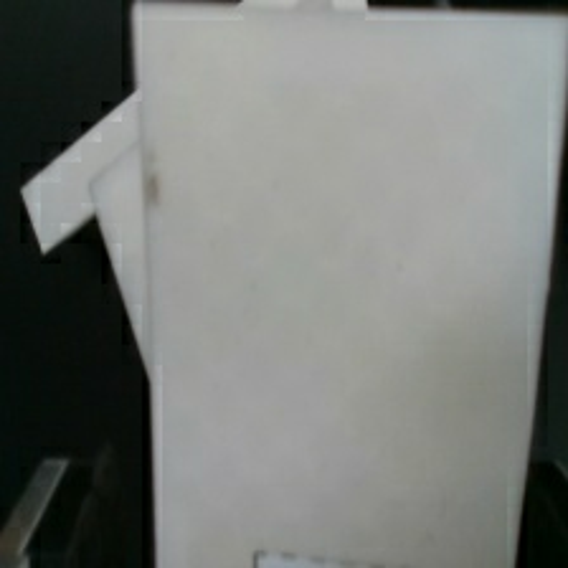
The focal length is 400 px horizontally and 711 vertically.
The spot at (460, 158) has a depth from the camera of 6 cm.
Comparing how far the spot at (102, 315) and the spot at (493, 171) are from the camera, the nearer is the spot at (493, 171).
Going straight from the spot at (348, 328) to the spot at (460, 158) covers 2 cm.
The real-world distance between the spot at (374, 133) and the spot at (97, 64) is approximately 20 cm.
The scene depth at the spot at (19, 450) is 25 cm.
